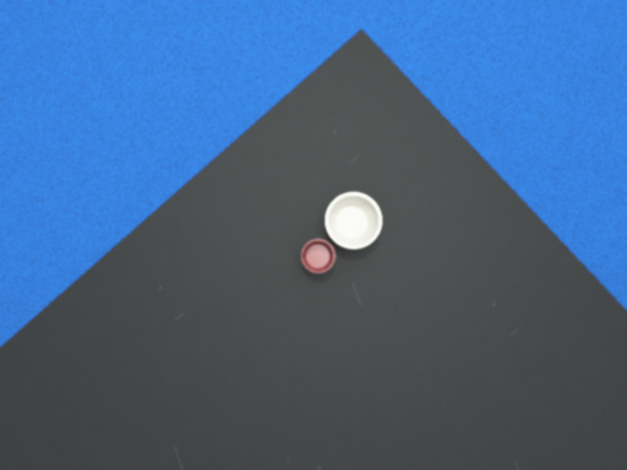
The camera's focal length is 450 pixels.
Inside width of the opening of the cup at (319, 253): 0.047 meters
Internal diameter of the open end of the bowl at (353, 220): 0.076 meters
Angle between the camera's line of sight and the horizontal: 86 degrees
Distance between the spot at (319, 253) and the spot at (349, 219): 0.072 meters
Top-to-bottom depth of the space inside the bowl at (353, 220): 0.035 meters
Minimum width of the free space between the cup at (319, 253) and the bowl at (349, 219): 0.008 meters
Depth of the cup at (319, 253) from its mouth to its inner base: 0.033 meters
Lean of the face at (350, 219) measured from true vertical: 90 degrees
